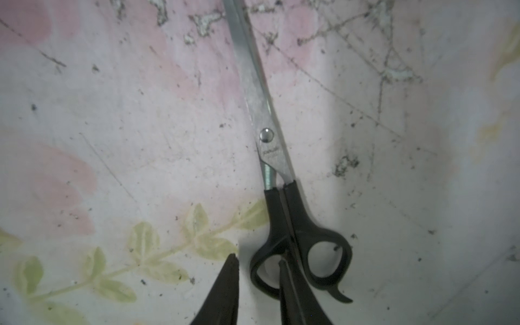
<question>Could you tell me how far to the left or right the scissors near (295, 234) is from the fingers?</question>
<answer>1.9 centimetres right.</answer>
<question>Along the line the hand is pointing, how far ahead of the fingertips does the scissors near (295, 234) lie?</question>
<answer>0.7 centimetres.</answer>
